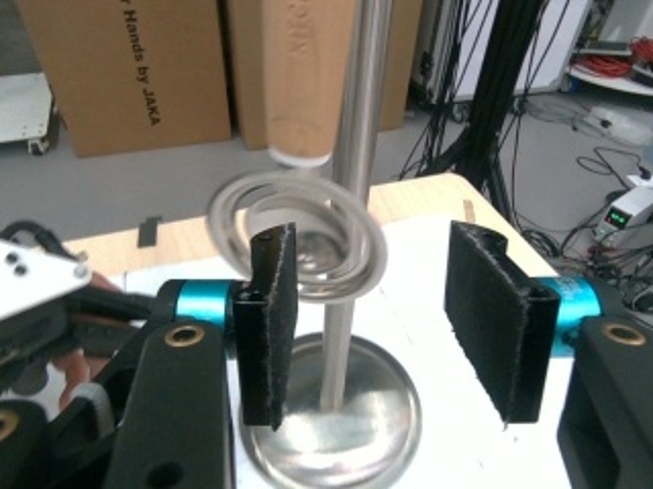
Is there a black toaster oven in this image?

no

